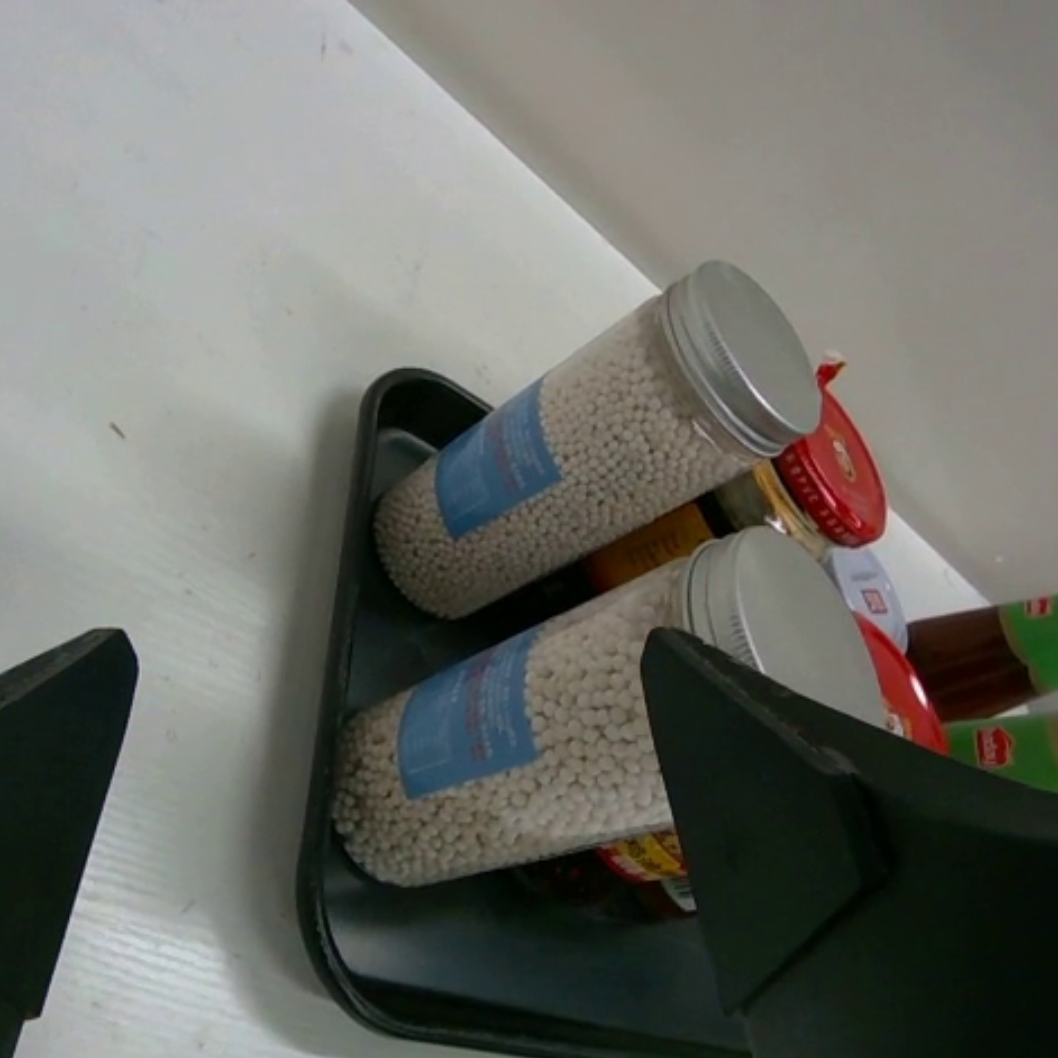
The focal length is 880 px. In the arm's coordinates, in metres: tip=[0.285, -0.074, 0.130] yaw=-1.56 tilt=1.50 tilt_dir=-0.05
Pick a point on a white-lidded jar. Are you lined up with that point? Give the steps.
White-lidded jar: at (695, 387)
Where the gripper would land if it went straight down: (94, 814)
Gap right in the image: about 0.085 m
Gap up in the image: about 0.098 m
Image right, in the arm's axes = (cos(yaw), sin(yaw)) = (cos(-1.56), sin(-1.56)) = (0.011, -1.000)
Image up, in the arm's axes = (-sin(yaw), cos(yaw)) = (1.000, 0.011)
Move = gap right * image right + gap up * image up = 0.085 * (0.011, -1.000) + 0.098 * (1.000, 0.011) = (0.099, -0.084) m
Target = tip + move = (0.285, -0.074) + (0.099, -0.084) = (0.384, -0.158) m
Length of the move = sqrt(0.099^2 + (-0.084)^2) = 0.130 m
Lined up (within 0.02 m)? 0.130 >= 0.02, so no
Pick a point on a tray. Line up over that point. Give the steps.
Tray: at (470, 964)
Where the gripper would land if it went straight down: (94, 814)
Gap right in the image: about 0.130 m
Gap up in the image: about -0.023 m
Image right, in the arm's axes = (cos(yaw), sin(yaw)) = (cos(-1.56), sin(-1.56)) = (0.011, -1.000)
Image up, in the arm's axes = (-sin(yaw), cos(yaw)) = (1.000, 0.011)
Move = gap right * image right + gap up * image up = 0.130 * (0.011, -1.000) + (-0.023) * (1.000, 0.011) = (-0.022, -0.130) m
Target = tip + move = (0.285, -0.074) + (-0.022, -0.130) = (0.263, -0.204) m
Length of the move = sqrt((-0.022)^2 + (-0.130)^2) = 0.132 m
Lined up before moving (within 0.02 m)? 0.132 >= 0.02, so no
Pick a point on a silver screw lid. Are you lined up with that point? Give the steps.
Silver screw lid: at (740, 353)
Where the gripper would land if it went straight down: (94, 814)
Gap right in the image: about 0.089 m
Gap up in the image: about 0.103 m
Image right, in the arm's axes = (cos(yaw), sin(yaw)) = (cos(-1.56), sin(-1.56)) = (0.011, -1.000)
Image up, in the arm's axes = (-sin(yaw), cos(yaw)) = (1.000, 0.011)
Move = gap right * image right + gap up * image up = 0.089 * (0.011, -1.000) + 0.103 * (1.000, 0.011) = (0.104, -0.088) m
Target = tip + move = (0.285, -0.074) + (0.104, -0.088) = (0.389, -0.162) m
Length of the move = sqrt(0.104^2 + (-0.088)^2) = 0.136 m
Lined up (within 0.02 m)? 0.136 >= 0.02, so no
